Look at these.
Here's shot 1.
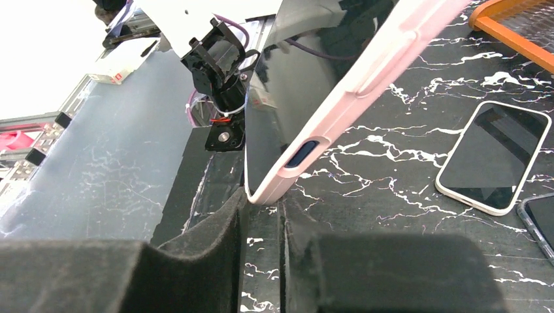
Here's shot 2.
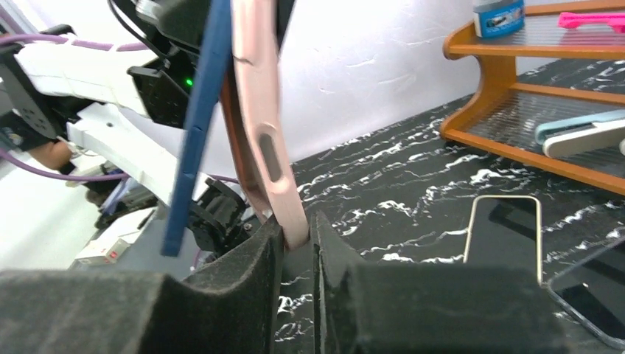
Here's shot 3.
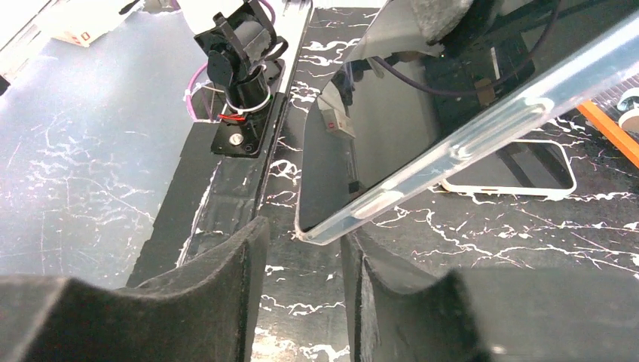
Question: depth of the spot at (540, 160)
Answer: around 39.9 cm

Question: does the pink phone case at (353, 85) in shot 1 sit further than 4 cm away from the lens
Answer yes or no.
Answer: yes

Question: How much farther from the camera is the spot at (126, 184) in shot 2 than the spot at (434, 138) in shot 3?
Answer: 92.8 cm

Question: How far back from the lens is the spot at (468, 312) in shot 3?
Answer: around 3.1 cm

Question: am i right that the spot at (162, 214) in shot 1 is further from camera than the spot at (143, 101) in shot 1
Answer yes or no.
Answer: no

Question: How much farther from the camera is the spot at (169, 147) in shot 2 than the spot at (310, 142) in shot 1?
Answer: 66.1 cm

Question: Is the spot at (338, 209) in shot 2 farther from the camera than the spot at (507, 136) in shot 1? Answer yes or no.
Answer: yes

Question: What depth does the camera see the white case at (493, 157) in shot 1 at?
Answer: around 33.1 cm

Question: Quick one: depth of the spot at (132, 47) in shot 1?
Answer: around 78.8 cm

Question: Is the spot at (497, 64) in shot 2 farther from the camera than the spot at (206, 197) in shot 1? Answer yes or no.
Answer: yes

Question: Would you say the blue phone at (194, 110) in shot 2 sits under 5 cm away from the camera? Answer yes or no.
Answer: no

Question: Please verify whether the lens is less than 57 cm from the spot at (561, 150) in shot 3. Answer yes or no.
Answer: yes

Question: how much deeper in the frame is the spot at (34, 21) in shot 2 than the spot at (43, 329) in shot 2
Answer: around 57.6 cm

